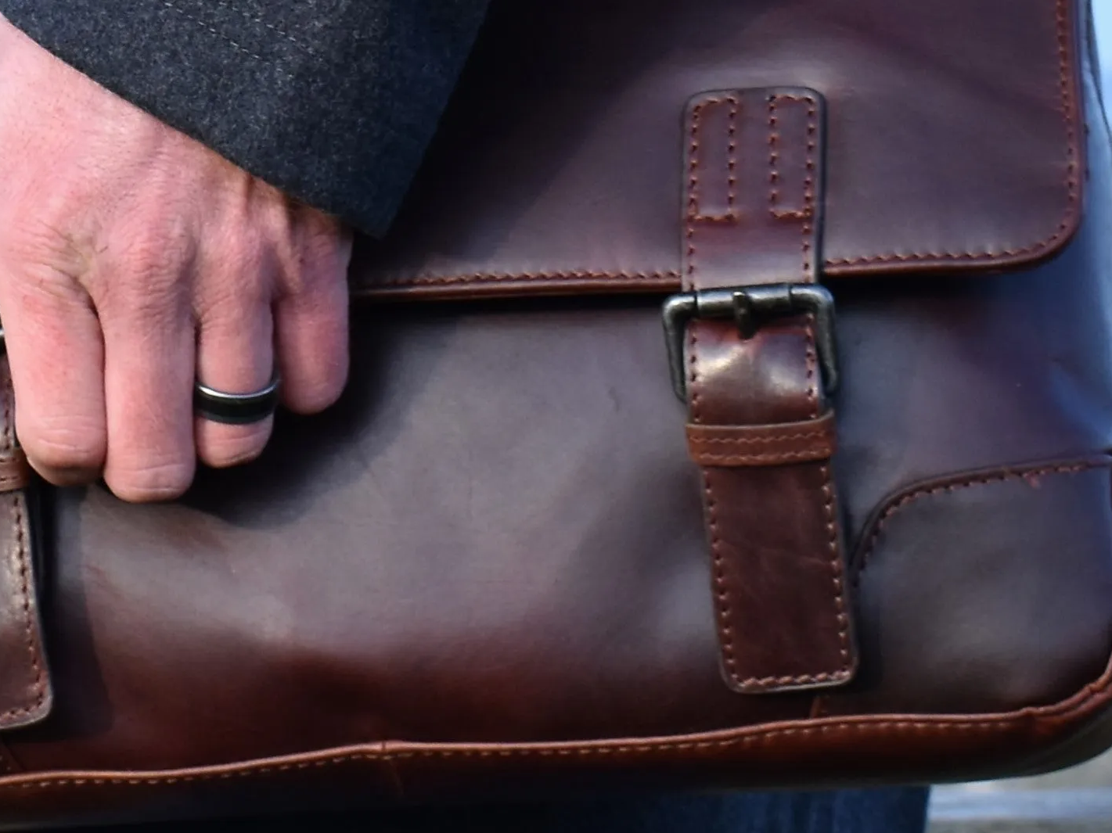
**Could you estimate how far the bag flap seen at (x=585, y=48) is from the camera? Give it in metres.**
Close to 1.325m.

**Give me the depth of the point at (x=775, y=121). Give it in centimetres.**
About 130.7cm.

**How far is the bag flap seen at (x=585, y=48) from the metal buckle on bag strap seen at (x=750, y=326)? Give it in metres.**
Just about 0.090m.

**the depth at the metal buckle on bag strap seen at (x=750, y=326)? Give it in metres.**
Somewhere near 1.284m.

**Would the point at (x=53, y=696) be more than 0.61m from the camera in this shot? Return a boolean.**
true

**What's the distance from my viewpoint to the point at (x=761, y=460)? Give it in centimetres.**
About 126.8cm.

